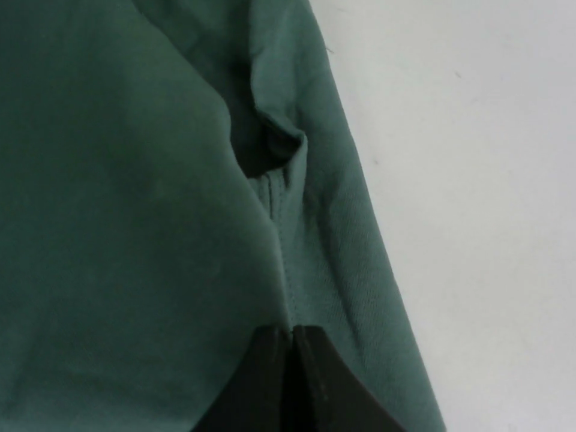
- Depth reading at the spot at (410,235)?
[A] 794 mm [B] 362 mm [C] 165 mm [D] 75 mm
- C
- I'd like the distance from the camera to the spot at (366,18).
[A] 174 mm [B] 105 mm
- A
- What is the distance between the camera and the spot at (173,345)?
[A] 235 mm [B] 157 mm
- B
